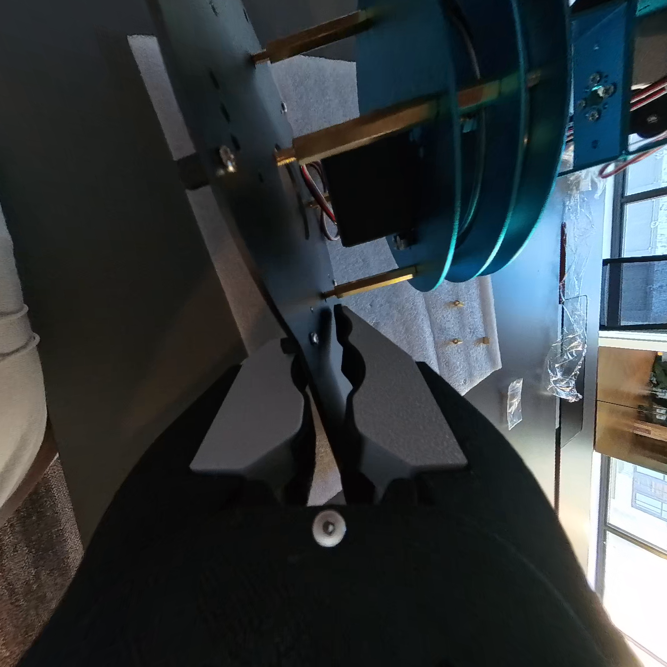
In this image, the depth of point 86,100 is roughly 13.7 cm.
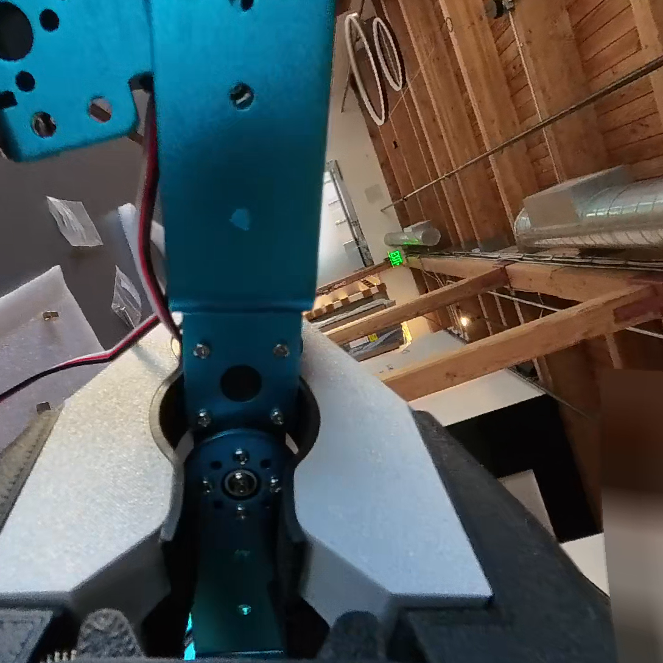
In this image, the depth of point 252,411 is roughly 9.3 cm.
